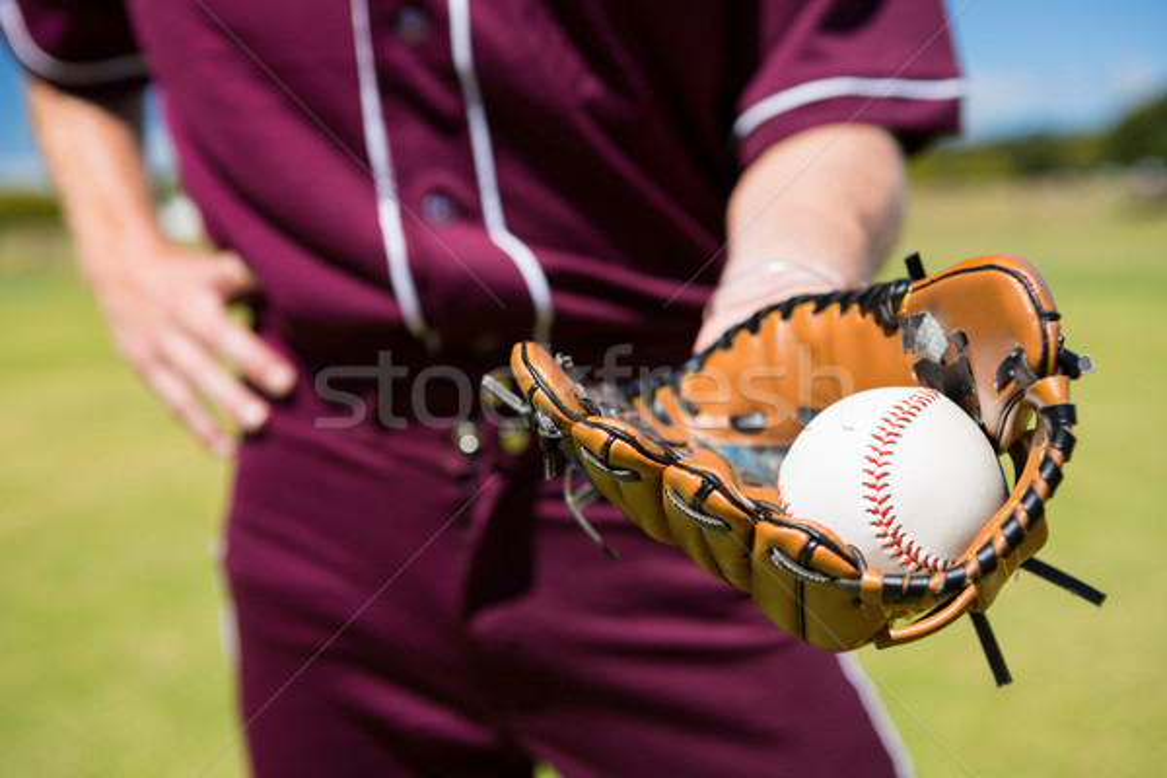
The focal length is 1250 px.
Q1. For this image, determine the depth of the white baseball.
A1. 41.9 centimetres

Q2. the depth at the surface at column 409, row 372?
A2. 50.8 centimetres

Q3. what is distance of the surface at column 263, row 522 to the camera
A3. 52.8 centimetres

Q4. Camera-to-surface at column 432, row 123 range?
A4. 49.5 centimetres

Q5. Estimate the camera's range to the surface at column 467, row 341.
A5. 49.9 centimetres

